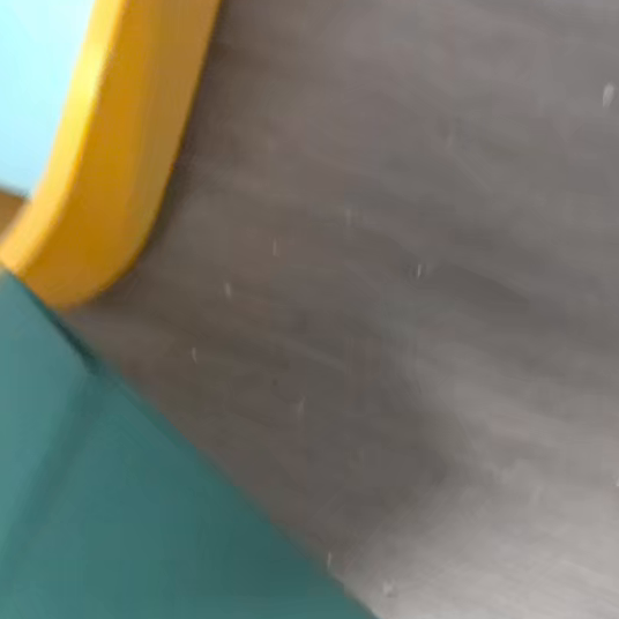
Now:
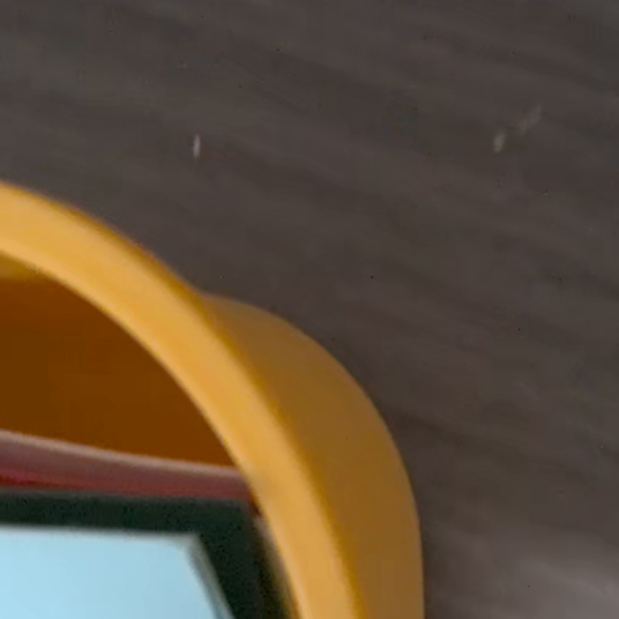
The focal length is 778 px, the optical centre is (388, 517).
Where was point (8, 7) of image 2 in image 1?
out of view
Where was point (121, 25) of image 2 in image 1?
out of view
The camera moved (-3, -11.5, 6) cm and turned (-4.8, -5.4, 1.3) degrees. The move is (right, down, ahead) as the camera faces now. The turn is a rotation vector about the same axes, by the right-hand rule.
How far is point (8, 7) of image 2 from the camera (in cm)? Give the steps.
Match in image 1: out of view, so can't triangulate
Estimated depth: about 14.8 cm
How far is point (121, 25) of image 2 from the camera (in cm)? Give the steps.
Match in image 1: out of view, so can't triangulate
Estimated depth: about 14.3 cm
